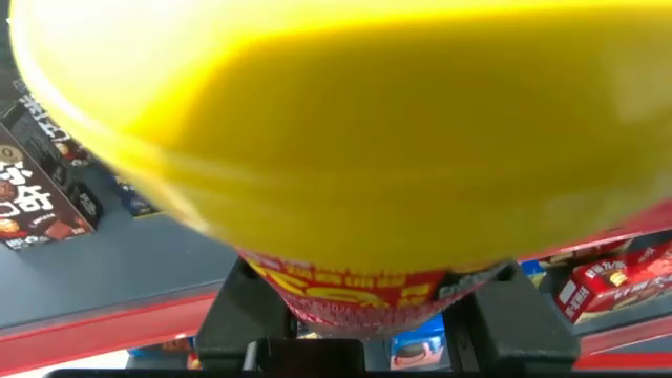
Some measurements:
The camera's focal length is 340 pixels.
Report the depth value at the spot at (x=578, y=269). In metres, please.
0.645 metres
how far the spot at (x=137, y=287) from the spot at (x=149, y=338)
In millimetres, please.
51 millimetres
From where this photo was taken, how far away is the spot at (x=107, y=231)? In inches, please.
15.4 inches
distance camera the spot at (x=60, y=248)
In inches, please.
15.0 inches
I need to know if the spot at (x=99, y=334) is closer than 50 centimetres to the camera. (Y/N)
Y
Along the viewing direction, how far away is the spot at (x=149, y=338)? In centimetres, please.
33.3 centimetres
